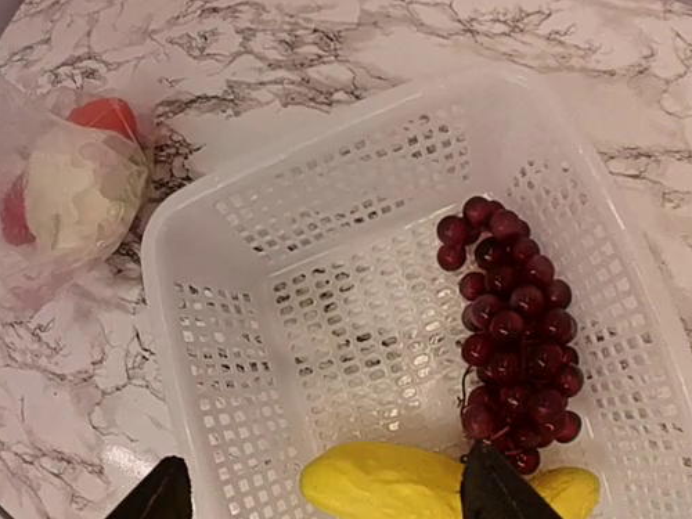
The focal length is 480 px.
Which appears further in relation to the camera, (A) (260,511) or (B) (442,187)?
(B) (442,187)

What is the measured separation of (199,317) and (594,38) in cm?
39.9

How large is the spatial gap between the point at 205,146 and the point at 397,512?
1.104 ft

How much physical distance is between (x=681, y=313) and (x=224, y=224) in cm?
33.2

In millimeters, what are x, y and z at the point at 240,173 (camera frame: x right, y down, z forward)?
(-62, -50, 272)

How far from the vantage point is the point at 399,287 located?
0.340 meters

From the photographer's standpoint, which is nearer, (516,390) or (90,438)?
(516,390)

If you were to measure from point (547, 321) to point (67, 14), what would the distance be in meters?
0.696

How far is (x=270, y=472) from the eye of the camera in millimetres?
277

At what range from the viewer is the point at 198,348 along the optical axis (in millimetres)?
272

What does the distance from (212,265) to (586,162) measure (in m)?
0.240

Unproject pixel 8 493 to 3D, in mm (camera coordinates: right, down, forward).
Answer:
(-341, 248, 365)

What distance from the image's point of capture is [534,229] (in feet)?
0.995

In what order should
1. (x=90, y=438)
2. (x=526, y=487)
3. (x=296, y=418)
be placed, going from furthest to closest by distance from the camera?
(x=90, y=438)
(x=296, y=418)
(x=526, y=487)

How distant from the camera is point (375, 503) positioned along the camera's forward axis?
25.0cm

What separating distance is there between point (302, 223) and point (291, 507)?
0.189m

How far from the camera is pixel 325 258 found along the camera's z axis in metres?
0.356

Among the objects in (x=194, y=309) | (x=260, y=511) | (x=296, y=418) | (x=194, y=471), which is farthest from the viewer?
(x=296, y=418)

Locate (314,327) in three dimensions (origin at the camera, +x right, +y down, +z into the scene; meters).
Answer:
(-0.023, 0.050, 0.347)

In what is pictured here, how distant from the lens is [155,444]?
349mm

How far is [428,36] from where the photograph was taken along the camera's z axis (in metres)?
0.392

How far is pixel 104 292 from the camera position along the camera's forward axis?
39.6cm
